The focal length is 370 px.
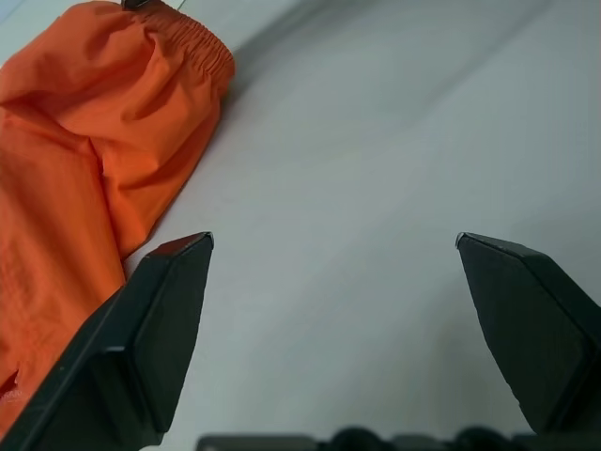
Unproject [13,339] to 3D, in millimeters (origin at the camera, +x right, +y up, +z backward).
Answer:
(-162, -65, -207)

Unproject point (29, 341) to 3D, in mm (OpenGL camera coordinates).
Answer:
(-152, -66, -206)

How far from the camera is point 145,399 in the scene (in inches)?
2.49

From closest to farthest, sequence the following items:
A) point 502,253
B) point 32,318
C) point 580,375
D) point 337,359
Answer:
point 580,375, point 502,253, point 337,359, point 32,318

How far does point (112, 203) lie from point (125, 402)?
0.208 metres

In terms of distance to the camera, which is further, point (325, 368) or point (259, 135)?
point (259, 135)

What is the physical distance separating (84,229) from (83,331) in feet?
0.612

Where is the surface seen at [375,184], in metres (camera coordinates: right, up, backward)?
(0.039, 0.021, -0.191)

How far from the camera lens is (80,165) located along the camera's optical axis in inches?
9.67

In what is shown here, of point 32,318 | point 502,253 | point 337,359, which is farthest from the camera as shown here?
point 32,318

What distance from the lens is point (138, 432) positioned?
0.065 m

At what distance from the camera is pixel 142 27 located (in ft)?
0.720

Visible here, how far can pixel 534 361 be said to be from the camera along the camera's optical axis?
0.232 feet

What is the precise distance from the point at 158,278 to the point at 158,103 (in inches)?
7.59

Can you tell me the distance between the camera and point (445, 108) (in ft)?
0.657

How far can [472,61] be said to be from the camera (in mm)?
210

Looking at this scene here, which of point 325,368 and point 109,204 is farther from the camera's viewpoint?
point 109,204

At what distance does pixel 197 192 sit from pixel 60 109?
0.103 metres

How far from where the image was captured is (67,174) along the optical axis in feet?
0.784

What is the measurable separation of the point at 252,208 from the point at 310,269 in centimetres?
6.0

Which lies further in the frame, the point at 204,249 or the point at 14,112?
the point at 14,112

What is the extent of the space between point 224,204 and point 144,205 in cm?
5.4

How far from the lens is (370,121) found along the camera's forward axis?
216mm
